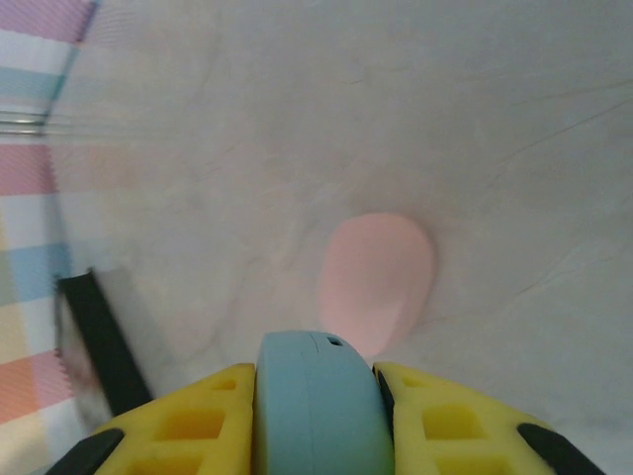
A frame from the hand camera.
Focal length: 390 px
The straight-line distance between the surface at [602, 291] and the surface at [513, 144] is 5.2 cm.
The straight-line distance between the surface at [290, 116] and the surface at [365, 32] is 5.7 cm.
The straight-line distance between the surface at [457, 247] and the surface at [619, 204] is 5.1 cm.
